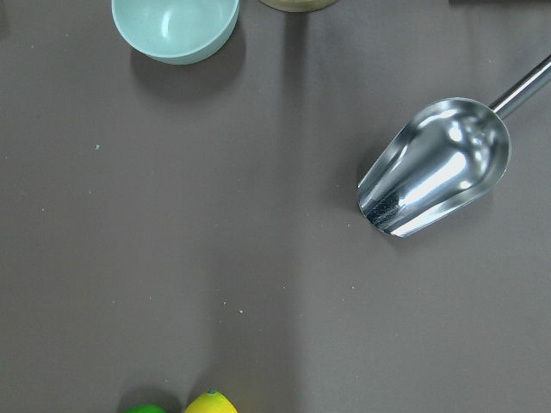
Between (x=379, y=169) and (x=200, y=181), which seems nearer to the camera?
(x=379, y=169)

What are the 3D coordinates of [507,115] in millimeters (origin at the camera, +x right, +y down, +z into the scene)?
(216, -84, 372)

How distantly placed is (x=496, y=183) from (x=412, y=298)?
14.4 cm

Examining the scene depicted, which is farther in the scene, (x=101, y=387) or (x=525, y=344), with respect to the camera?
(x=101, y=387)

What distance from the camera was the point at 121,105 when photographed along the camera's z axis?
460 mm

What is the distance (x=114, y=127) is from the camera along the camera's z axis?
458 millimetres

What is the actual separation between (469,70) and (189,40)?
0.305 m

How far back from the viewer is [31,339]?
0.439 m

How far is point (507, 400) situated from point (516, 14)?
392mm

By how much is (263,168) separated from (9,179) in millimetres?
301

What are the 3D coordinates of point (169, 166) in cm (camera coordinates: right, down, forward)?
(-12.0, -4.3, 44.4)

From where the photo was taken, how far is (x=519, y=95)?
362 millimetres

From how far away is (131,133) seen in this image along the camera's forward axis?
0.454 metres

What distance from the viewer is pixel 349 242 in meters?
0.411

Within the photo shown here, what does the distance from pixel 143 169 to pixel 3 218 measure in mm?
176

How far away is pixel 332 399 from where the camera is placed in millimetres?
395

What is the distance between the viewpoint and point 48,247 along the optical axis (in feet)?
1.476

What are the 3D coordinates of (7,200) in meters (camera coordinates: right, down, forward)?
(-0.314, -0.005, 0.463)

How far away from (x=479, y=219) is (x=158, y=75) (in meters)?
0.381

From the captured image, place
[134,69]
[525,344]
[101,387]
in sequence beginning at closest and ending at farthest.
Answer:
[525,344] < [101,387] < [134,69]

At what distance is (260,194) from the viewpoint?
428 mm

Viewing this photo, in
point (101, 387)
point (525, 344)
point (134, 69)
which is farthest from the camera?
point (134, 69)
